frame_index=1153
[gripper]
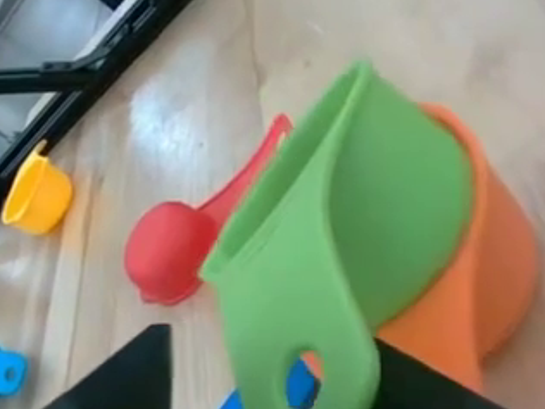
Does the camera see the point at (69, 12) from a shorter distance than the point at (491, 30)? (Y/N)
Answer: N
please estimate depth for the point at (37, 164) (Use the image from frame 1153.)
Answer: ~0.52 m
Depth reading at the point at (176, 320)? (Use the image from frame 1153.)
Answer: ~0.31 m
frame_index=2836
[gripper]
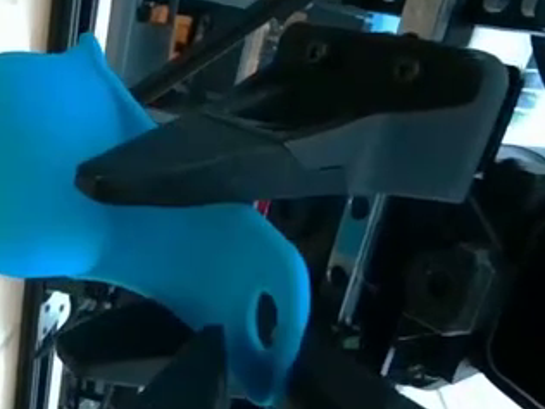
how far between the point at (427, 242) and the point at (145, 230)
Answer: ~0.08 m
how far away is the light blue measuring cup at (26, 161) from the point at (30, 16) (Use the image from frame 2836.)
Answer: ~0.39 m
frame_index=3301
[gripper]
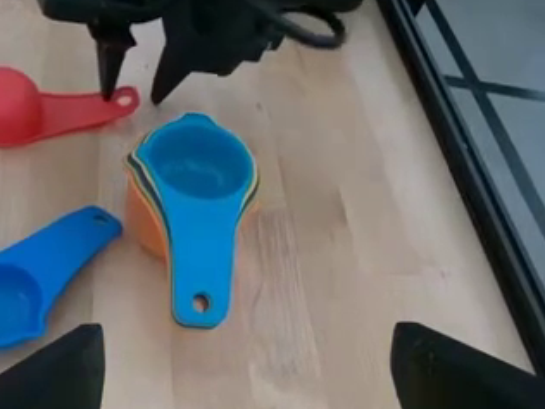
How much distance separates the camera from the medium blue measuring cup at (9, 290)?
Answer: ~0.30 m
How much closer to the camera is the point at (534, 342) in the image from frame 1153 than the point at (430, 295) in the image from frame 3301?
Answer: 0.23 m
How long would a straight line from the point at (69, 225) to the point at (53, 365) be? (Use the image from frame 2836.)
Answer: ~0.64 m
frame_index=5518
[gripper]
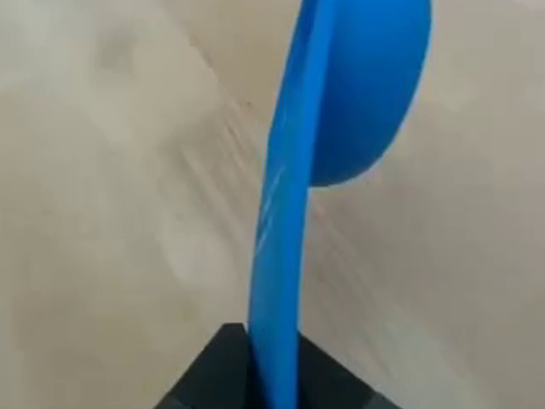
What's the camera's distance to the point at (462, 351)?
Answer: ~0.13 m
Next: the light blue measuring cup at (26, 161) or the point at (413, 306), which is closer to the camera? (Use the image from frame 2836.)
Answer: the light blue measuring cup at (26, 161)
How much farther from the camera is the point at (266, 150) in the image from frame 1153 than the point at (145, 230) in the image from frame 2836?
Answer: 0.19 m
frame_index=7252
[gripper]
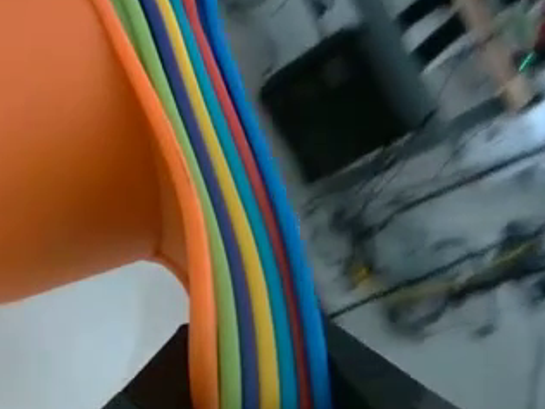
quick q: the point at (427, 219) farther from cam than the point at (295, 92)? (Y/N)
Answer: Y
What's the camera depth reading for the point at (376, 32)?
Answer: ~2.22 m
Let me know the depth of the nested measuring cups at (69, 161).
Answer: ~0.10 m
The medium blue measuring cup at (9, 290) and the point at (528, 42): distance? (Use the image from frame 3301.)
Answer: ~2.85 m
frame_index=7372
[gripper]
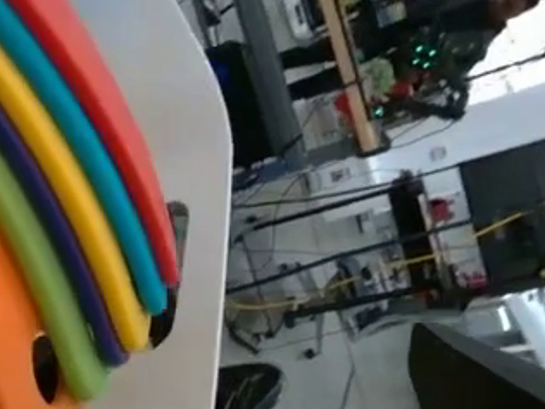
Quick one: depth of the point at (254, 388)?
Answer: ~0.28 m
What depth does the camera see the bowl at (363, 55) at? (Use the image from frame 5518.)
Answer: ~0.09 m
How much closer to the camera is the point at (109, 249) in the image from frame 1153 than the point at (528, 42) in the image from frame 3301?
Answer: 2.32 m
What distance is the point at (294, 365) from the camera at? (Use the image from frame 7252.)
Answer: ~0.08 m
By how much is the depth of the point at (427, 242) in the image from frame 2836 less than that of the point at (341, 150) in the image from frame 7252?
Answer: 2.16 m
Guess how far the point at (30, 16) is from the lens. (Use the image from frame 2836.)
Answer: ~0.45 m
